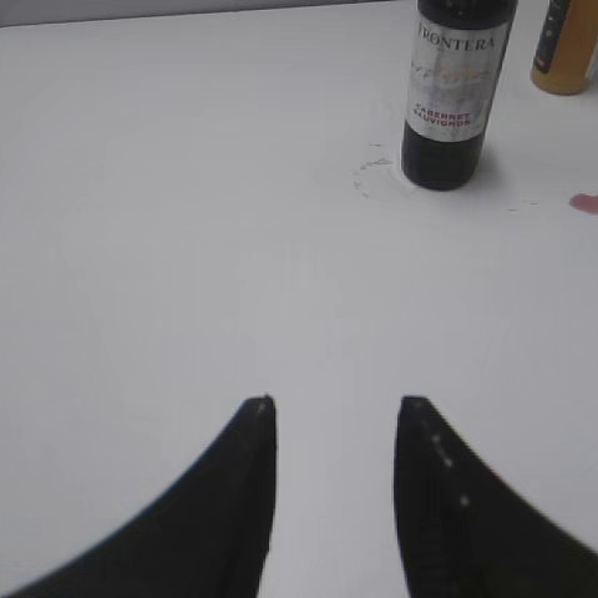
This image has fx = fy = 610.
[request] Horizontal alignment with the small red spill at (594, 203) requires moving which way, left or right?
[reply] right
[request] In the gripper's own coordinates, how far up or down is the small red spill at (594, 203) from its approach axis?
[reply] down 0.031 m
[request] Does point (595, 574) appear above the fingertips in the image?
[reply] no
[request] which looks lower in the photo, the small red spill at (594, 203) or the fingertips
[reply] the fingertips
